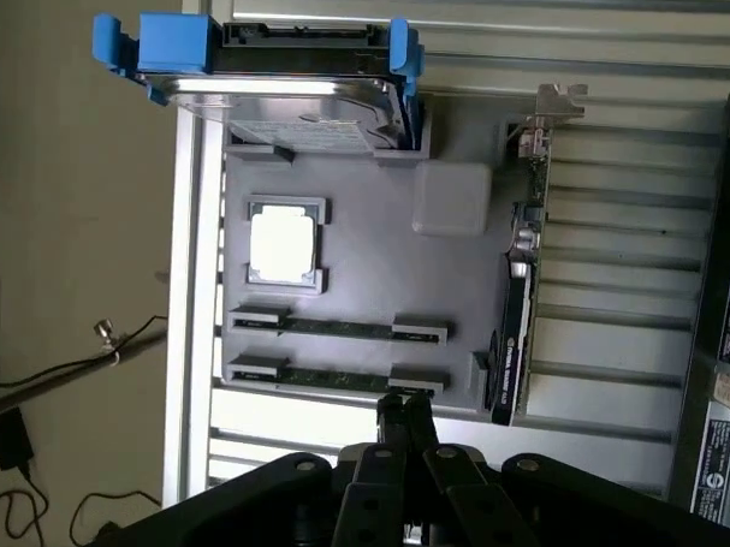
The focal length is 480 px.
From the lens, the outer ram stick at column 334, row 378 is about 32.2 cm away.
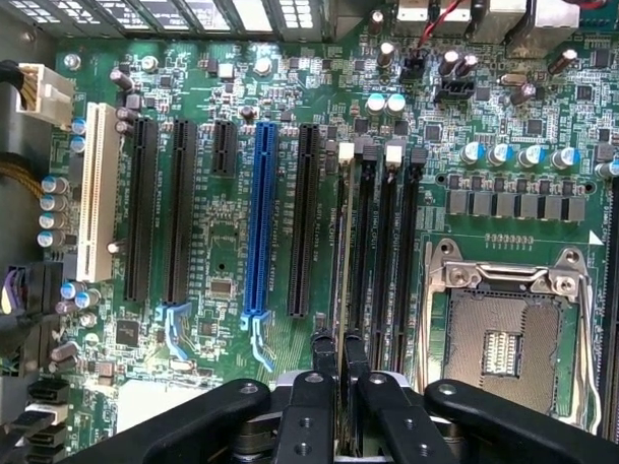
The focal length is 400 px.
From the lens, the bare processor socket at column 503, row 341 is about 18.4 cm away.
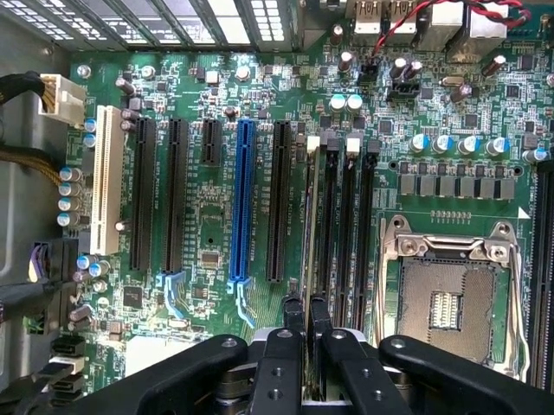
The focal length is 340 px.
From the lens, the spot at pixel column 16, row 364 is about 19.9 cm away.
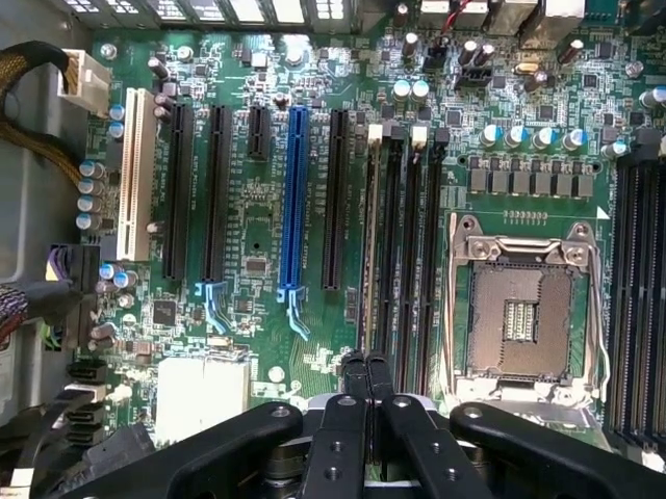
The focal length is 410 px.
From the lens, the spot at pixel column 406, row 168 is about 20.6 cm away.
